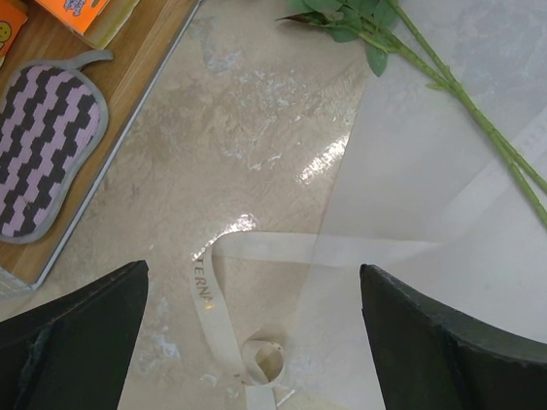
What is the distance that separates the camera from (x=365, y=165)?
1.035 ft

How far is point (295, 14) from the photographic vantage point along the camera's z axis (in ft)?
1.07

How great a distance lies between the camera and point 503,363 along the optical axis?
58 mm

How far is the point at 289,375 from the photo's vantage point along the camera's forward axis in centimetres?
31.3

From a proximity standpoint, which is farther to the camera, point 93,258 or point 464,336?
point 93,258

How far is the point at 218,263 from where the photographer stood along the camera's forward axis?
32.2 cm

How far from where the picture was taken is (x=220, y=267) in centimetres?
32.2

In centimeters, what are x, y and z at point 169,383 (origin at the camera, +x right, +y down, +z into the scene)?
(-9.0, 15.4, 32.2)

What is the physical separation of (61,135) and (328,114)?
22.0cm

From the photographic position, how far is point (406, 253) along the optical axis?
0.31 m

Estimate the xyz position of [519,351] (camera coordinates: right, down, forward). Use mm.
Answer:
(44, 26, 67)

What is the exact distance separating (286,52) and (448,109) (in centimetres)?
14.4

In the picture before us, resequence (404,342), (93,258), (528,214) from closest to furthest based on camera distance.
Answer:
(404,342) < (528,214) < (93,258)

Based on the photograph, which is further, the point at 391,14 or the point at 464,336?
the point at 391,14

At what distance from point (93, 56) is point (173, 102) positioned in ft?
0.24

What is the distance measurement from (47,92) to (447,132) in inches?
12.91

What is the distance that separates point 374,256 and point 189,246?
0.16 metres

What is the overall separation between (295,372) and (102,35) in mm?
322

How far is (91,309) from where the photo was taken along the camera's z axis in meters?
0.10

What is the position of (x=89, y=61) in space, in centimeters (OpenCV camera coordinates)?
(-15.2, -11.8, 31.2)

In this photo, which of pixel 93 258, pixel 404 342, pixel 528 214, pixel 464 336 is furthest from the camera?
pixel 93 258

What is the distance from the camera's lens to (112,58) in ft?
1.04
